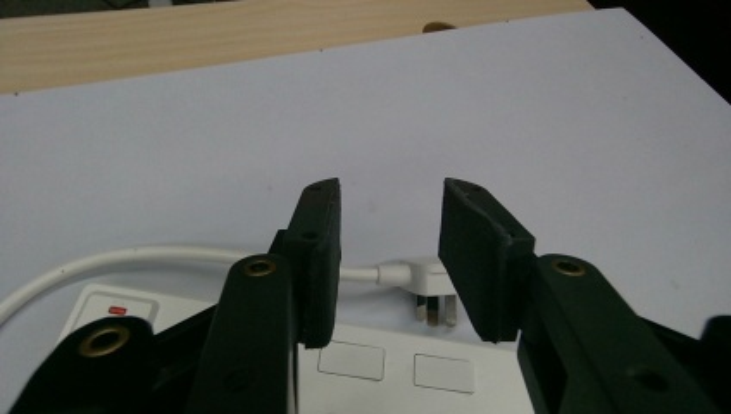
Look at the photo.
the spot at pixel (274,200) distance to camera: 23 cm
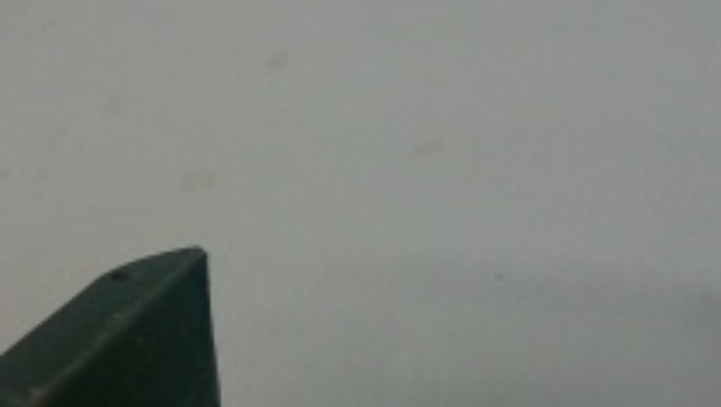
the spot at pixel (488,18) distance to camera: 20 cm
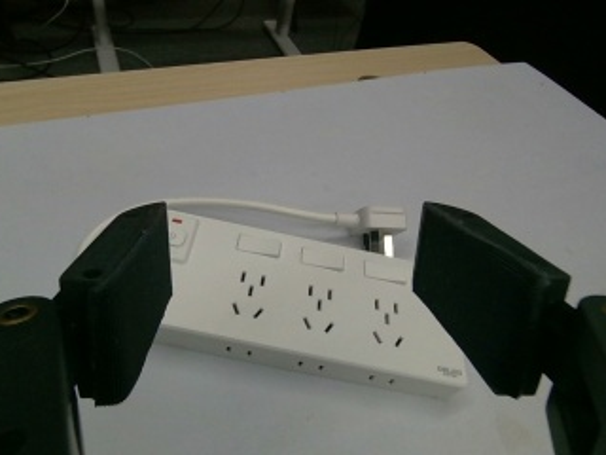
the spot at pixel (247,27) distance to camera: 190 cm
